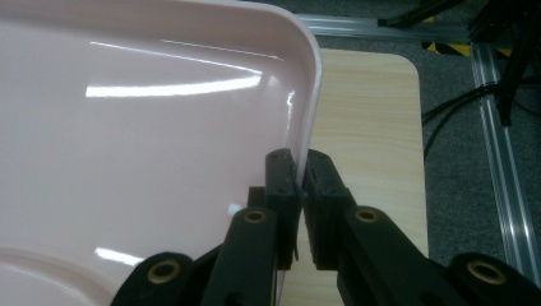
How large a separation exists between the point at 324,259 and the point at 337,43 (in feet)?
3.52

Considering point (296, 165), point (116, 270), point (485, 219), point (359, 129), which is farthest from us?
point (485, 219)

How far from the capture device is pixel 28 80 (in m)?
0.19

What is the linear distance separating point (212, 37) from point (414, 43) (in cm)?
107.7

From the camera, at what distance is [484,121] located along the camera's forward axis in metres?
0.91

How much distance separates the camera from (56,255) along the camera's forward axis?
0.17 metres

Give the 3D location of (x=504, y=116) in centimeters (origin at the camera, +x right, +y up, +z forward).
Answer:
(76.4, 11.9, 89.7)

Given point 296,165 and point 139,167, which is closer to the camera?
point 296,165

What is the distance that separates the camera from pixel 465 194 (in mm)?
841

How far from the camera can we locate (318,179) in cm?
8.6

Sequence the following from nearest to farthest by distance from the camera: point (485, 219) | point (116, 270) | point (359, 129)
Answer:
point (116, 270) → point (359, 129) → point (485, 219)

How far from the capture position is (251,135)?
167 millimetres

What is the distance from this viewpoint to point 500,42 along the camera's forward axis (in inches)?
39.38

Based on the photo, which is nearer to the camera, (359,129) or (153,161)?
(153,161)

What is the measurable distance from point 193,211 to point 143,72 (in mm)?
95

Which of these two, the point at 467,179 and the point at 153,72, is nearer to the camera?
the point at 153,72

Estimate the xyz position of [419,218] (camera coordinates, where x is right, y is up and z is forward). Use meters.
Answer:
(0.127, -0.056, 0.235)

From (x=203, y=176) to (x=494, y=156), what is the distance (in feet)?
3.38

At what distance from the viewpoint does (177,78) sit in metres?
0.17

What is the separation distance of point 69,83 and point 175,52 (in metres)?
0.08

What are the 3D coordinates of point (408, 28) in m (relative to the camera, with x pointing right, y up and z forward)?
(0.523, 0.470, 1.039)

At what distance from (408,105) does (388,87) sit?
0.03 meters

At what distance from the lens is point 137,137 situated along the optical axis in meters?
0.18
